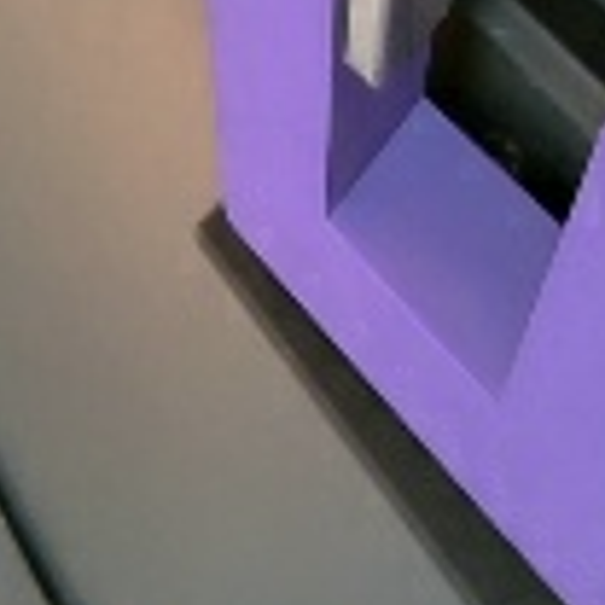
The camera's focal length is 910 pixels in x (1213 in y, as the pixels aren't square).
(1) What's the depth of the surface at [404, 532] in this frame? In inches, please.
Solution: 10.0in.
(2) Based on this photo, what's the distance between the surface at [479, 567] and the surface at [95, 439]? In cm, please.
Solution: 15.8cm.
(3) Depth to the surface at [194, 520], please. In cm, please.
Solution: 29.6cm.
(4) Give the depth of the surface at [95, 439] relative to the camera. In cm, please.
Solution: 31.6cm.
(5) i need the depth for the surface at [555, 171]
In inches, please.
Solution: 8.2in.
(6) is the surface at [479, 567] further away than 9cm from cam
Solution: Yes.
